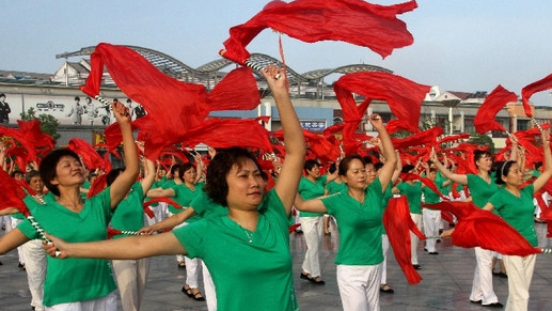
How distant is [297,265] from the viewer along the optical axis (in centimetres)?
1223

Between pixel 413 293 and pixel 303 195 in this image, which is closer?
pixel 413 293

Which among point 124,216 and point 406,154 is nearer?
point 124,216

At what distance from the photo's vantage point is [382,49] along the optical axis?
13.3ft

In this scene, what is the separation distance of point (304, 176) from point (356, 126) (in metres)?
4.75

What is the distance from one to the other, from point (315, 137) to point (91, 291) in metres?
6.99

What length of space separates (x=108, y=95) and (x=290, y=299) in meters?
38.9

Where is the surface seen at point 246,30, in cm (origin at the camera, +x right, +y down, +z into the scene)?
(-17, -70, 399)

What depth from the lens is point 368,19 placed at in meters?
4.09

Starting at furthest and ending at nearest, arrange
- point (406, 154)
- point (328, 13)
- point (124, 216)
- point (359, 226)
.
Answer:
point (406, 154), point (124, 216), point (359, 226), point (328, 13)

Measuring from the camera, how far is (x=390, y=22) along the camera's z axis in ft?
13.5

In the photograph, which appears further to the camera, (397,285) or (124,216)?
(397,285)

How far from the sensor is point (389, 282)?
10.3m

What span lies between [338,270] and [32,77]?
60.7 m

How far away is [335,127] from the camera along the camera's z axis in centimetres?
1090

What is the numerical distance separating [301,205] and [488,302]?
3832mm

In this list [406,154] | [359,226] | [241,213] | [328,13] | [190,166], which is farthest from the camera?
[406,154]

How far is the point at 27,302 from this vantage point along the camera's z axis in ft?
31.6

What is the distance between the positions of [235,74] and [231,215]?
1.38 metres

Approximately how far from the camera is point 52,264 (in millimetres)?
4914

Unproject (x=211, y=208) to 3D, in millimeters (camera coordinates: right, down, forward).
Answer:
(-370, 309, 4171)

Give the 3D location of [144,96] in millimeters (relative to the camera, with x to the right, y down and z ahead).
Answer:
(-744, -333, 4082)

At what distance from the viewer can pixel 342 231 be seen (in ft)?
20.9
